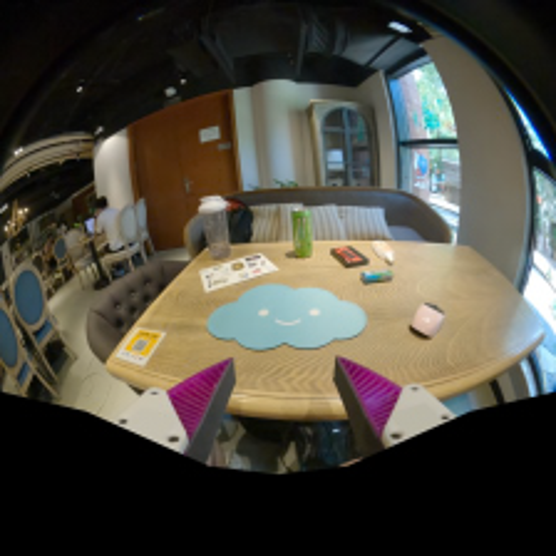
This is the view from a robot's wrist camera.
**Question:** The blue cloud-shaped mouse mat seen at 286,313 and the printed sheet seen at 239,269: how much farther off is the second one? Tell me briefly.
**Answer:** 20.5 cm.

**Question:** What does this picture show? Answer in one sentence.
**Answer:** A gripper with two purple-lined fingers faces a wooden table holding a smiling cloud-shaped mat and several small items, in what looks like a café.

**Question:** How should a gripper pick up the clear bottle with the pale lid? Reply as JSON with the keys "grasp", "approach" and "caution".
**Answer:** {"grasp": "close the fingers around opposite sides of the bottle's body", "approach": "come in level from the front, above the printed sheet", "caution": "keep it upright and squeeze gently, as it may hold liquid and could tip over"}

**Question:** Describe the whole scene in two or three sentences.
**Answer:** A fisheye view shows a light wooden table with a blue cloud-shaped mat, a clear bottle, a green drink container, a printed sheet and a few small objects on it. Behind it is a sofa with striped cushions, with a wooden door and a glass-fronted cabinet further back. Tall windows let in daylight on the right, while a seated person and blue-backed chairs can be seen on the left.

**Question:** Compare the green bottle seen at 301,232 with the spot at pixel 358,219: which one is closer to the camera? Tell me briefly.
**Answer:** The green bottle seen at 301,232, it seems.

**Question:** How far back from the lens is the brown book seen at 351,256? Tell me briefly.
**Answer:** Approximately 61.4 cm.

